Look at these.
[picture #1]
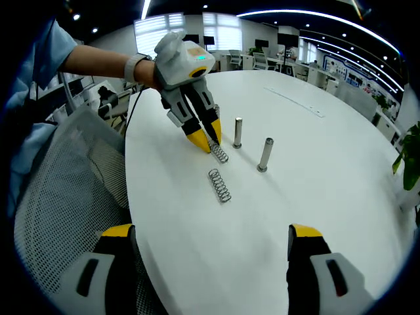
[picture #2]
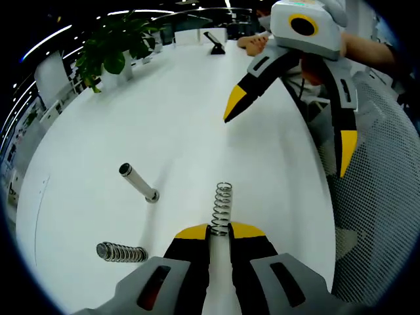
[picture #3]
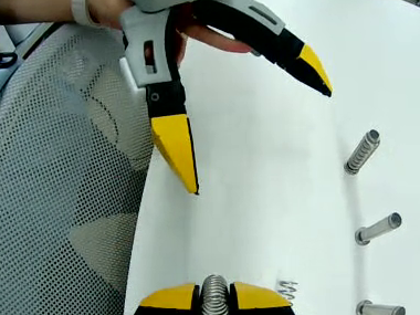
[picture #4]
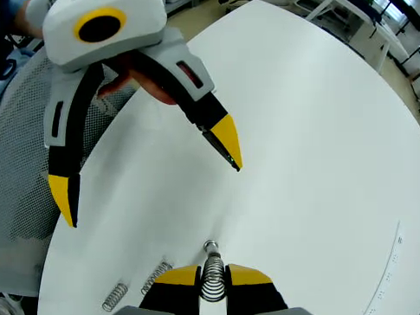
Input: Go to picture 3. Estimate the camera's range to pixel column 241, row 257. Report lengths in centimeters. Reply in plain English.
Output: The estimated depth of pixel column 241, row 257 from the camera is 18.8 centimetres.
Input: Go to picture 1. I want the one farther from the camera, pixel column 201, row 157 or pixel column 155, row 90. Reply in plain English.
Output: Of pixel column 201, row 157 and pixel column 155, row 90, the camera is farther from pixel column 155, row 90.
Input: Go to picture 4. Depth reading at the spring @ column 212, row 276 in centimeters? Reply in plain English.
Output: Looking through the camera, the spring @ column 212, row 276 is about 9.3 centimetres away.
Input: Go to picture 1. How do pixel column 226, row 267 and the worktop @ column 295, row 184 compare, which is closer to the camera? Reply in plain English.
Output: Of the two, pixel column 226, row 267 and the worktop @ column 295, row 184, the one nearest the camera is pixel column 226, row 267.
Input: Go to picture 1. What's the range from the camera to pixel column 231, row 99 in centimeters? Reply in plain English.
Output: The range from the camera to pixel column 231, row 99 is 43.4 centimetres.
